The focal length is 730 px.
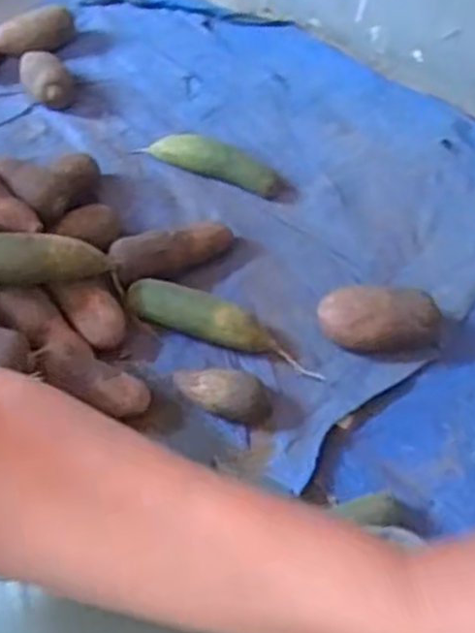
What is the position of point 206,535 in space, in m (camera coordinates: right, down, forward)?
(-0.012, 0.079, 0.274)

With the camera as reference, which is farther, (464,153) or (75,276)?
(464,153)

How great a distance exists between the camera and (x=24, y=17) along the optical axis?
1.14 meters

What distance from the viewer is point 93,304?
2.901 feet

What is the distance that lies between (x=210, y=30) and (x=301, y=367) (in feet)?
2.18

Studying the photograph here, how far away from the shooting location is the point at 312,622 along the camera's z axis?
0.26 meters

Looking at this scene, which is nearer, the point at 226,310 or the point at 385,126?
the point at 226,310

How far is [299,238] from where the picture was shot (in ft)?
3.42

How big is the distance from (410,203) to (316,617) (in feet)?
2.95

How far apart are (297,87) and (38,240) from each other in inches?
22.29

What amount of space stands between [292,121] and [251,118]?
2.54 inches

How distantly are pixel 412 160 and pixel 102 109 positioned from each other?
0.49m

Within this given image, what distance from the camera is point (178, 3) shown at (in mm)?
1278

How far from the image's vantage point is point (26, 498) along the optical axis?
11.35 inches

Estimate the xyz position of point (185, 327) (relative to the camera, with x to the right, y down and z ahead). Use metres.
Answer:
(-0.065, 0.012, 0.914)

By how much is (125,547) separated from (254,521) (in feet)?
0.16

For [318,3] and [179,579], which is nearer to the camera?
[179,579]

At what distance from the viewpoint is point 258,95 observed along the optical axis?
1184 millimetres

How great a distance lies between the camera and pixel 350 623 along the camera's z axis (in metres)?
0.26

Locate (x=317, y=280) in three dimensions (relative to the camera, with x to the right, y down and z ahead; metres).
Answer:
(0.107, -0.051, 1.012)

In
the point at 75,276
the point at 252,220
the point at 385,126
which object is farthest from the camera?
the point at 385,126

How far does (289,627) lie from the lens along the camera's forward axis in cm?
26.9

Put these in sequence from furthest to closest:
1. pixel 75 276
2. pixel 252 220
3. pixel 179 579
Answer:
1. pixel 252 220
2. pixel 75 276
3. pixel 179 579
